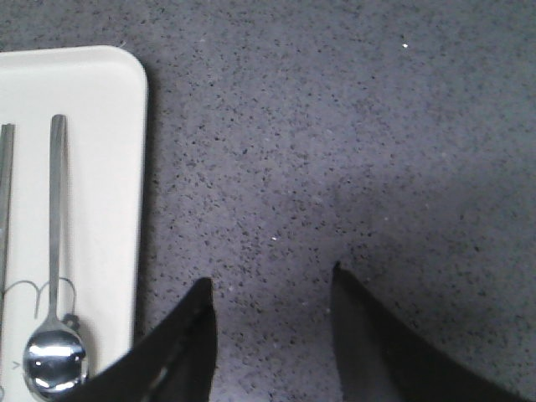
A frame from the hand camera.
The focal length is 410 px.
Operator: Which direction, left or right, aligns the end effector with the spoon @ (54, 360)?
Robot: My answer: left.
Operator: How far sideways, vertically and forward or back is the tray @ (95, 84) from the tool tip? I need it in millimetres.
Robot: 124 mm to the left, 39 mm up and 201 mm forward from the fingertips.
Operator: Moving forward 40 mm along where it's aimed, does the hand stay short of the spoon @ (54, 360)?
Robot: yes
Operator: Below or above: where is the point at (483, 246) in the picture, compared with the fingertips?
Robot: In the picture, the point at (483, 246) is above the fingertips.
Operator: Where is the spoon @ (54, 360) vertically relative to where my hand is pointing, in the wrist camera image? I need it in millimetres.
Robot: Shift 98 mm down to line up.
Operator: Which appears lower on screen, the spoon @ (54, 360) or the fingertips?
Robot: In the frame, the spoon @ (54, 360) appears lower than the fingertips.
